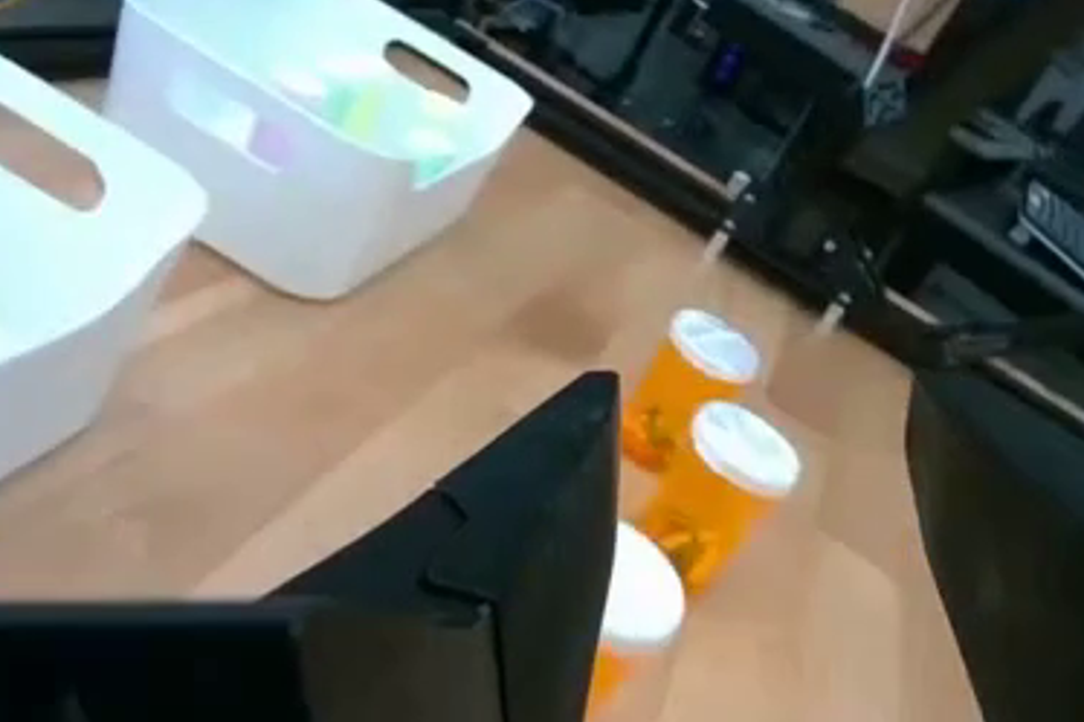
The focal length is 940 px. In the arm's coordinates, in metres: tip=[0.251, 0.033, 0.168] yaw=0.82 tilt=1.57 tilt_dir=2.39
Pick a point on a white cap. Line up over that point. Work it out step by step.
White cap: pixel (746, 450)
Going straight down, the gripper lands: below the picture
Offset right in the picture ≈ 0.091 m
Offset up in the picture ≈ 0.224 m
Picture right, in the arm's axes = (cos(yaw), sin(yaw)) = (cos(0.82), sin(0.82)) = (0.682, 0.731)
Picture up, in the arm's axes = (-sin(yaw), cos(yaw)) = (-0.731, 0.682)
Move = offset right × picture right + offset up × picture up = 0.091 × (0.682, 0.731) + 0.224 × (-0.731, 0.682) = (-0.102, 0.219) m
New position = tip + move = (0.251, 0.033) + (-0.102, 0.219) = (0.149, 0.252) m
Distance to move = √((-0.102)² + 0.219²) = 0.242 m
Lined up to begin with (within 0.02 m)? 0.242 ≥ 0.02, so no
